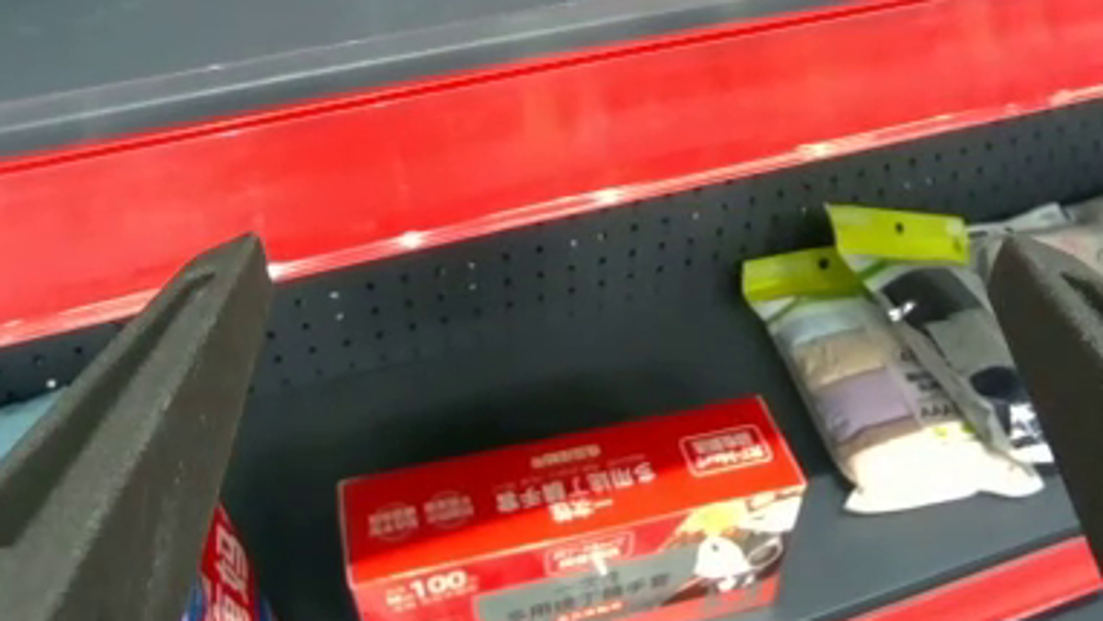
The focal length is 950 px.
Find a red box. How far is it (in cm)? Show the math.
Location: (567, 535)
Endpoints: (348, 594), (804, 492)
Size in pixels = √((804 - 348)² + (594 - 492)²) = 467 px
True size ≈ 23.9 cm
Distance = focal length · true size / size in pixels = 950 · 23.9 / 467 = 48.6 cm
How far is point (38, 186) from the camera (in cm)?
20.6
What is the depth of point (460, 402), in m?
0.70
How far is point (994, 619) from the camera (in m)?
0.62
